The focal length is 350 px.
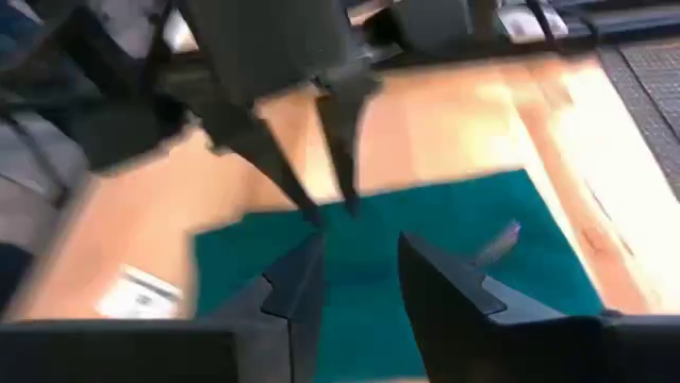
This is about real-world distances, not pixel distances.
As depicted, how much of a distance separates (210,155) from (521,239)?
0.260 metres

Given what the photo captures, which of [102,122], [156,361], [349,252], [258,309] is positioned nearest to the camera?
[156,361]

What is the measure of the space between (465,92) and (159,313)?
30.9cm

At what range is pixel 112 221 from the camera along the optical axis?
10.98 inches

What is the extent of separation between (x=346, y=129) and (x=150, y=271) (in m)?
0.179

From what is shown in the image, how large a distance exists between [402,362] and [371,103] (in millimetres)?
224

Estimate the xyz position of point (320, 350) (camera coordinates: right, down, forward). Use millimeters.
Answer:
(-11, 94, 203)

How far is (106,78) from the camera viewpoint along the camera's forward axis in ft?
0.514

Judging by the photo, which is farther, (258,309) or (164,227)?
(164,227)

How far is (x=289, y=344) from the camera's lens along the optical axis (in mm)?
59

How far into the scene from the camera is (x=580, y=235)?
0.227m

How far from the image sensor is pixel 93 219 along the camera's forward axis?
28.3cm

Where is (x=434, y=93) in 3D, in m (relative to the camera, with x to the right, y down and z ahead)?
(0.089, -0.093, 0.325)

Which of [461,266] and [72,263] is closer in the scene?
[461,266]

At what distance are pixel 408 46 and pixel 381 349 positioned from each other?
16.7 cm

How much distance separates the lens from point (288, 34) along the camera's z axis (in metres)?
0.115

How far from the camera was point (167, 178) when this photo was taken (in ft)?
0.986

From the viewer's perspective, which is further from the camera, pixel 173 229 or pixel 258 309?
pixel 173 229

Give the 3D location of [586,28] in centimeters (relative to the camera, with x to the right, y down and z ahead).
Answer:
(23.9, -15.8, 33.2)

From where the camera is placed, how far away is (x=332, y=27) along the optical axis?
116 mm

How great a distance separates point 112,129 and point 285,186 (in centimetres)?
8.6

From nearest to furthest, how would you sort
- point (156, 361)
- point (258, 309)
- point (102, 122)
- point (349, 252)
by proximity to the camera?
point (156, 361), point (258, 309), point (102, 122), point (349, 252)

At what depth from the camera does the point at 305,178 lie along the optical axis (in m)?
0.280
